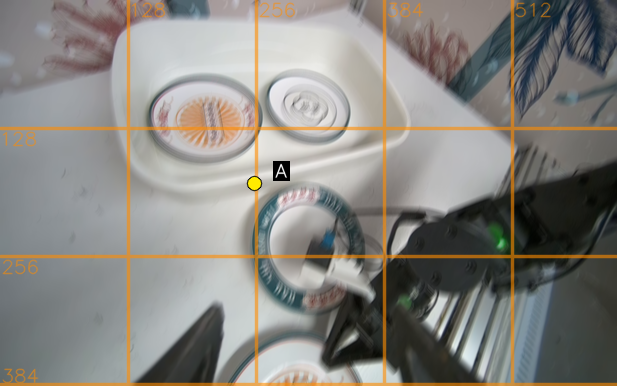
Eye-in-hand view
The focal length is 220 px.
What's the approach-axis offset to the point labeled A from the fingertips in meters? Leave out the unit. 0.214
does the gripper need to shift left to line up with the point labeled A yes
